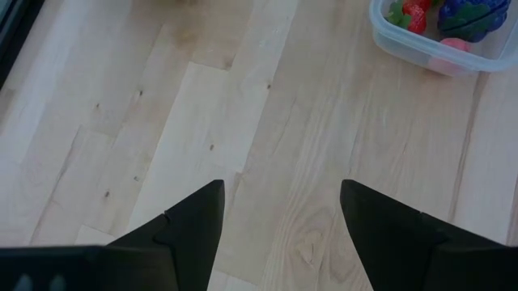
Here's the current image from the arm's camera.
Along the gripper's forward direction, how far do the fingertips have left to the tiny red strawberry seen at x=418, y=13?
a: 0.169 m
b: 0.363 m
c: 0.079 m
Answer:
a
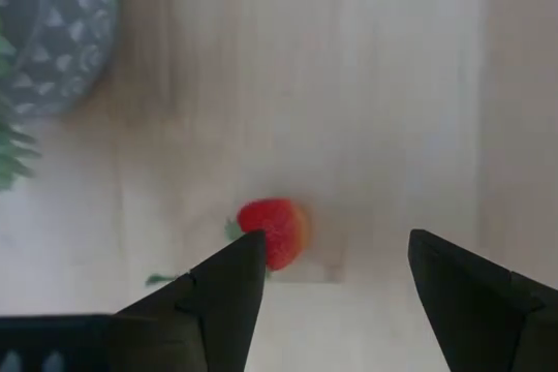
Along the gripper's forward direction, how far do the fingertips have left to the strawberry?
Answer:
0.010 m
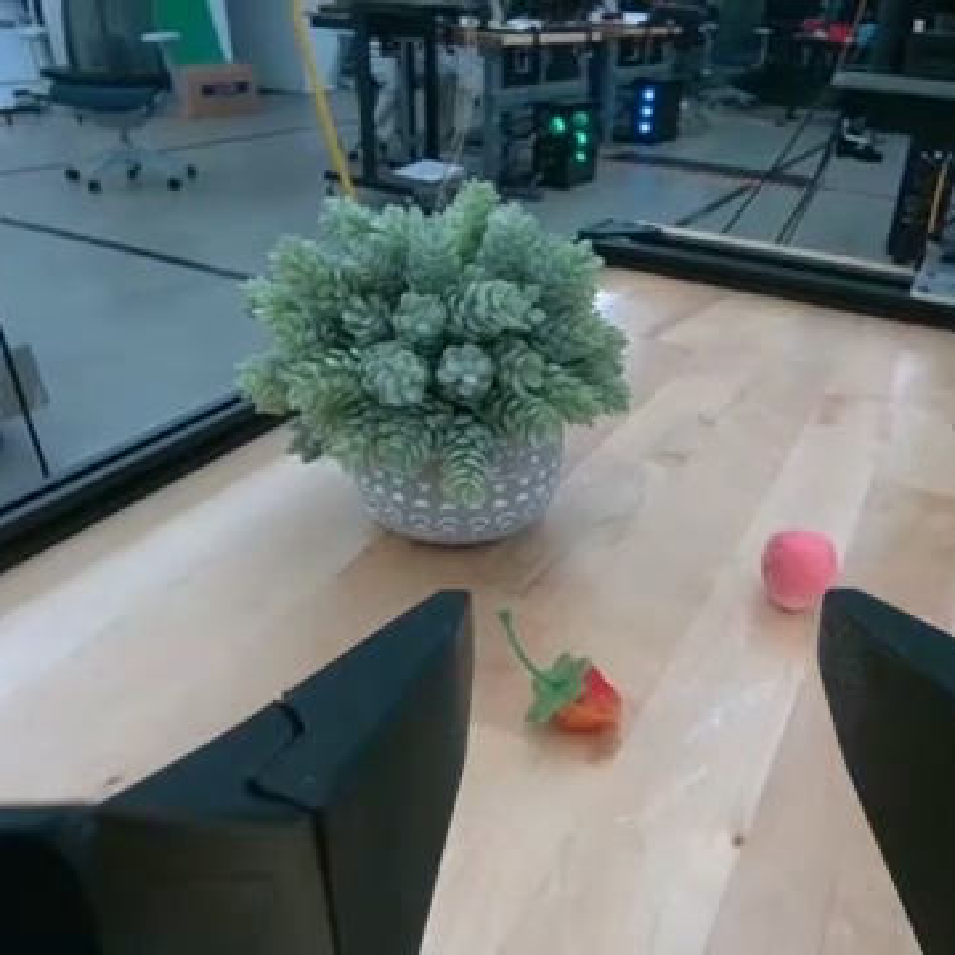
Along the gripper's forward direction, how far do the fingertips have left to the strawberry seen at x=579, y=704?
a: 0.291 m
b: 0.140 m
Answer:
b
